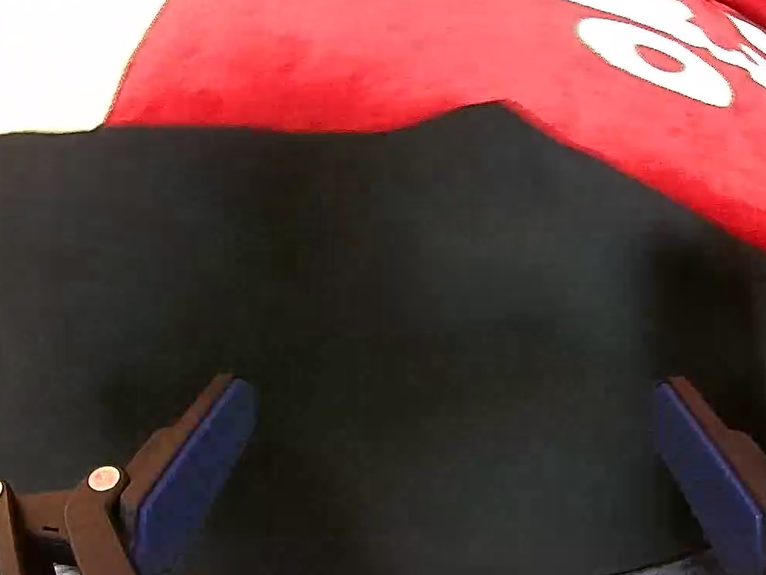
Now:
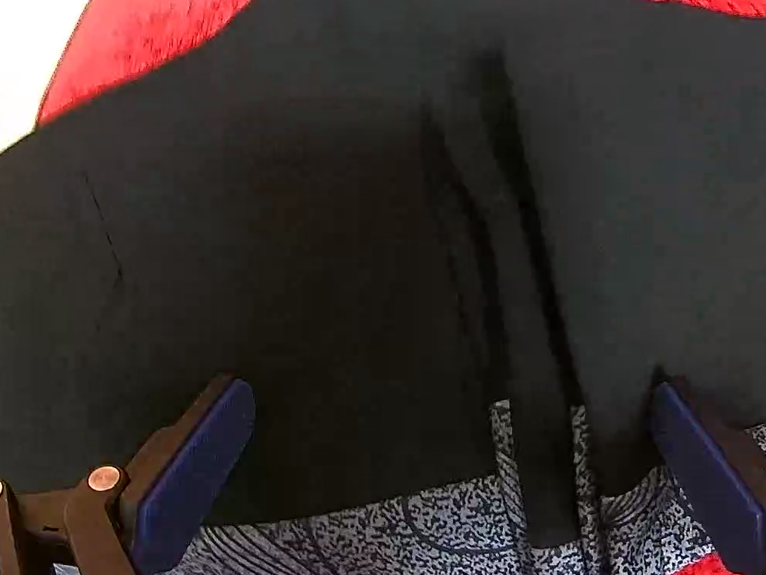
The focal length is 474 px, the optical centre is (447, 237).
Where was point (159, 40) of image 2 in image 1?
[285, 76]
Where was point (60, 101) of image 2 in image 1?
[148, 87]
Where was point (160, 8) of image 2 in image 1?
[287, 29]
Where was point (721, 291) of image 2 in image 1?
hidden
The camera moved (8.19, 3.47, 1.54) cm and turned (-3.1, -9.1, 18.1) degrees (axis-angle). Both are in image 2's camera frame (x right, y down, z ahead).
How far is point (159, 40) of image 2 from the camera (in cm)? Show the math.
Match in image 1: (285, 76)
Lens distortion: too large to triangulate
Depth ≈ 18.9 cm
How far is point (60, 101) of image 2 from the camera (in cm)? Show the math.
Match in image 1: (148, 87)
Lens distortion: too large to triangulate
Depth ≈ 18.2 cm
